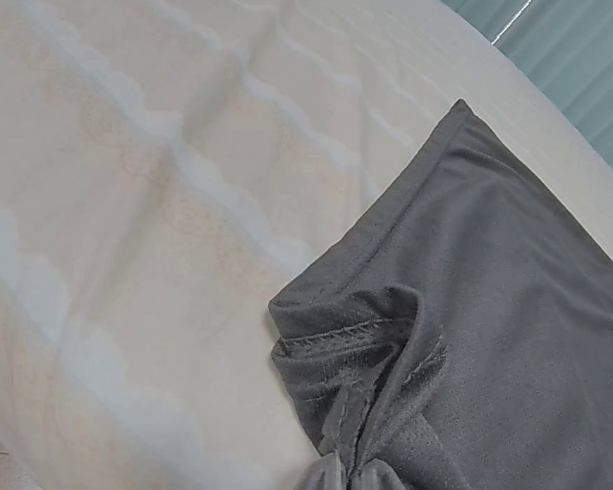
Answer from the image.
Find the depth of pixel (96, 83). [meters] Maybe 0.142m.
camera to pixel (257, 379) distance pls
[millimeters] It's 106mm away.
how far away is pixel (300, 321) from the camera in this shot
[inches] Looks like 4.4in.
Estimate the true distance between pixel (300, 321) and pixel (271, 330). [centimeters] I'd say 1.3cm.
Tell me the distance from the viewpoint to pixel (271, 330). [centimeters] Depth: 11.8cm.
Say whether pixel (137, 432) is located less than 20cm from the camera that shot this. Yes.
